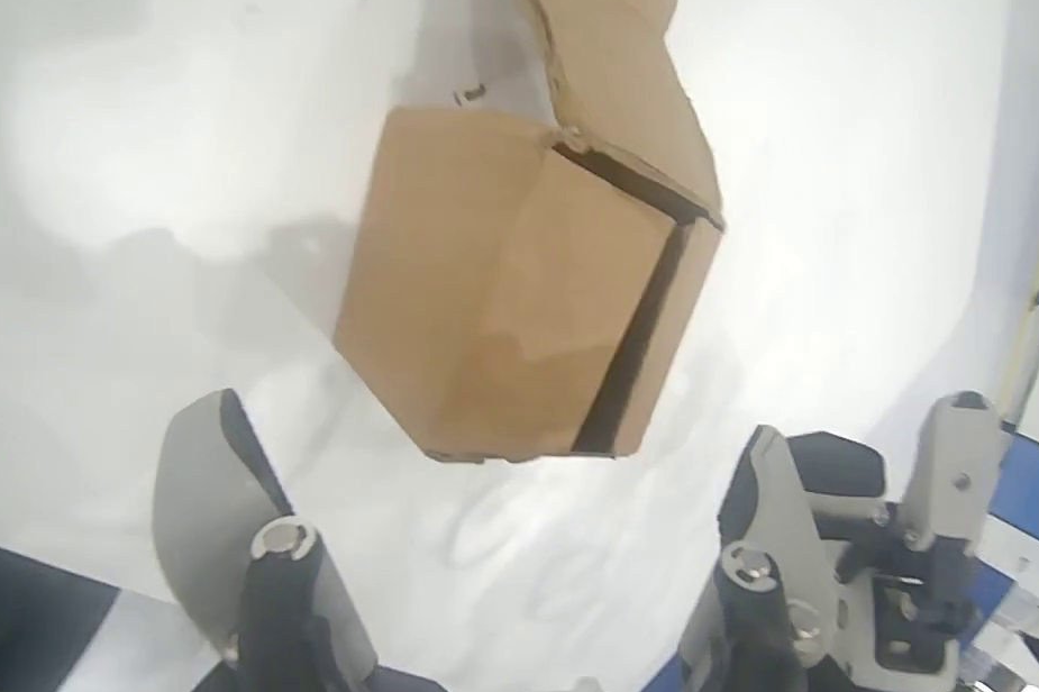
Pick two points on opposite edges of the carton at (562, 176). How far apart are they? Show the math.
Physical span: about 10.7 cm
Edges: (392, 110), (719, 237)
Span in the image = sqrt((719 - 392)^2 + (237 - 110)^2) = 351 px
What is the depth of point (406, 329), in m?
0.151
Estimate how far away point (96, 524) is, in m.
0.173
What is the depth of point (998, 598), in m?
0.516
